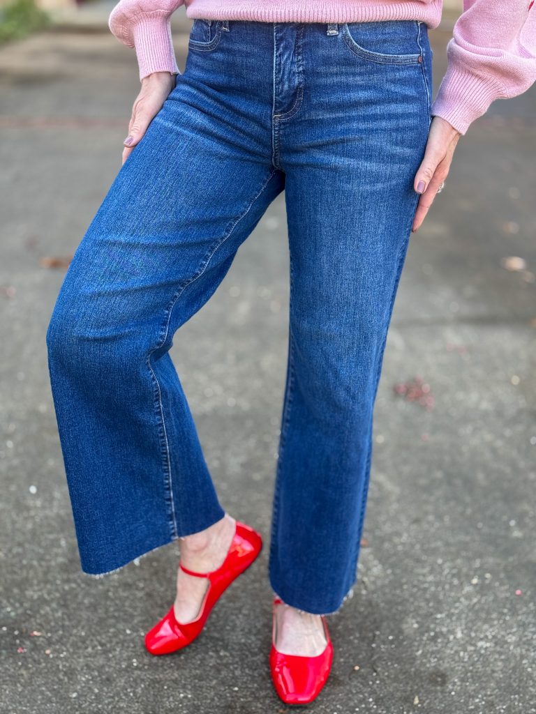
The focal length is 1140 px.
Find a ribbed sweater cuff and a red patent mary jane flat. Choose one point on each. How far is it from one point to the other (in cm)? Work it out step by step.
Ribbed sweater cuff: pixel (464, 97), depth ≈ 163.0 cm
Red patent mary jane flat: pixel (218, 585), depth ≈ 194.3 cm
Gap across the image ≈ 84.7 cm
Depth gap = 194.3 - 163.0 = 31.3 cm
Total distance = √(gap across the image² + depth gap²) = √(84.7² + 31.3²) = 90.3 cm
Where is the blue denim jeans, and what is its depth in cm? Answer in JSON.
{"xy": [188, 246], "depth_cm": 163.2}
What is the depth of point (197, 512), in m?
1.823
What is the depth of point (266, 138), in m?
1.610
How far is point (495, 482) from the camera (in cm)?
237.8
